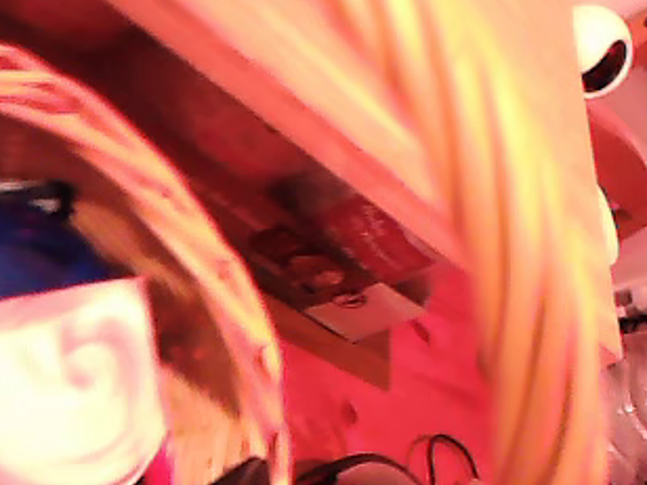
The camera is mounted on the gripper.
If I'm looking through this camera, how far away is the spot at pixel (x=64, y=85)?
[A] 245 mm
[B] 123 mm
A
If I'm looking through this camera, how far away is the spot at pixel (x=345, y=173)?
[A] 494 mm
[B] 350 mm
B
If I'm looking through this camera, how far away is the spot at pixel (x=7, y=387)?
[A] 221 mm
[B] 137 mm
A
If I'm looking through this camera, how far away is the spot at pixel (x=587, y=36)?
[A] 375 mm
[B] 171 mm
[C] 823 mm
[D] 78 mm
C
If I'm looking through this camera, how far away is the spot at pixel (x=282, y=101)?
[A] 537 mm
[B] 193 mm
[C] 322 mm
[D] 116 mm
C
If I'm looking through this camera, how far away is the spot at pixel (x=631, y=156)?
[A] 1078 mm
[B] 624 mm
A
